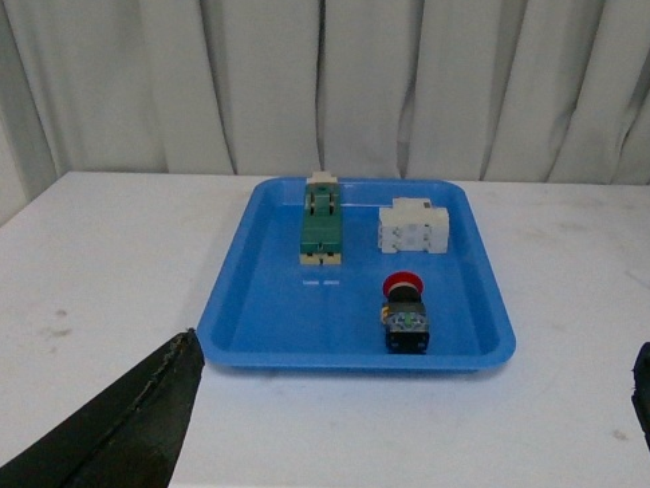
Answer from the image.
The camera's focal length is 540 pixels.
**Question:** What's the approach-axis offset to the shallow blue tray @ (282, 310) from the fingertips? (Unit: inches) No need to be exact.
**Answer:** 13 in.

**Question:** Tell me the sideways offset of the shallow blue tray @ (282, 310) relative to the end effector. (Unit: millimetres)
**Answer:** Left: 84 mm.

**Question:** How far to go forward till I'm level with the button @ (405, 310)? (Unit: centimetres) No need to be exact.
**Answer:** 29 cm.

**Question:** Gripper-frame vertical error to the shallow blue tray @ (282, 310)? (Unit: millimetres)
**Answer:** Down: 256 mm.

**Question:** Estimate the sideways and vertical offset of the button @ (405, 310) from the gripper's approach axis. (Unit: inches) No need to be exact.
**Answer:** Right: 1 in / down: 9 in.

